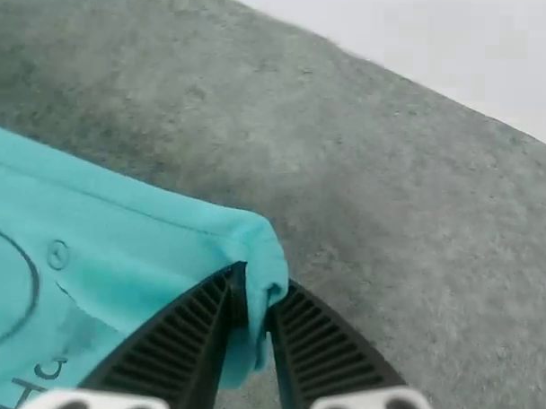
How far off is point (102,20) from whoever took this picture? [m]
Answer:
0.279 m, roughly.
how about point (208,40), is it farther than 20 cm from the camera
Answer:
yes
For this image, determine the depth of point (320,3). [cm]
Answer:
31.9 cm or so.
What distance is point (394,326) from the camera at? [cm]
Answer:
28.7 cm.
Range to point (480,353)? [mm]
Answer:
Somewhere near 304 mm.
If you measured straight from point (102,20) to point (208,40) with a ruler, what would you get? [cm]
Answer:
Estimated: 7.2 cm.
